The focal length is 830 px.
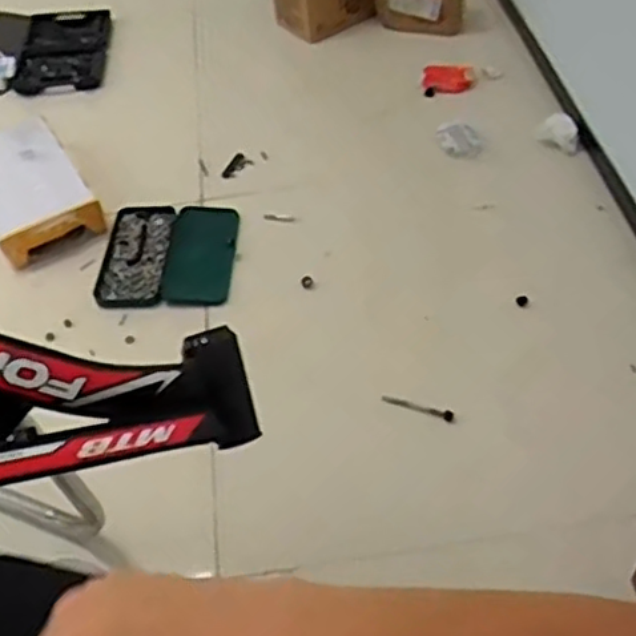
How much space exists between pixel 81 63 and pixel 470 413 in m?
1.249

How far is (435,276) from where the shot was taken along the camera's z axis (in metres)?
1.441

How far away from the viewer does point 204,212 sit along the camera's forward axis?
157.4cm

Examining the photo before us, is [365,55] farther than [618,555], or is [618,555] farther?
[365,55]

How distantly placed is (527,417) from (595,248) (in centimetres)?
38.9

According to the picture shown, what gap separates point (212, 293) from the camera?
1.456 meters

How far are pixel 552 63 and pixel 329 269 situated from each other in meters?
0.684

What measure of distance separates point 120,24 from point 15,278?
3.040 ft

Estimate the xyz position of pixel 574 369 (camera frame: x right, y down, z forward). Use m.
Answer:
(0.405, 0.080, 1.313)

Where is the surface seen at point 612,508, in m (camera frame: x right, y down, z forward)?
(0.417, 0.270, 1.186)

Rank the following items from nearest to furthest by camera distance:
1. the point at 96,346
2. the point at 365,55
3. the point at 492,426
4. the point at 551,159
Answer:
1. the point at 492,426
2. the point at 96,346
3. the point at 551,159
4. the point at 365,55

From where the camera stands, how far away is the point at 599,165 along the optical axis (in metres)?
1.563

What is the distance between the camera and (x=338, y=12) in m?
1.864

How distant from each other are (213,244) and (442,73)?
0.634m

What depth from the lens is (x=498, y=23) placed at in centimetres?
184.6

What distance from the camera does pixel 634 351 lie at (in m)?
1.316

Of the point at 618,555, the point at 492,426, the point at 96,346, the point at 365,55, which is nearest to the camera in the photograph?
the point at 618,555

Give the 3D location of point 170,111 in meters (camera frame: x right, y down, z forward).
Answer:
(-0.330, -0.465, 1.833)

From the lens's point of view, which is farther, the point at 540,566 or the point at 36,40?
the point at 36,40

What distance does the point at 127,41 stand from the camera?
198.2 cm

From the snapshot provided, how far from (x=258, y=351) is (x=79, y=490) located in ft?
1.222

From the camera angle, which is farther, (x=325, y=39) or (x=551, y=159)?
(x=325, y=39)

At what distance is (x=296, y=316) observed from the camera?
1.407 metres
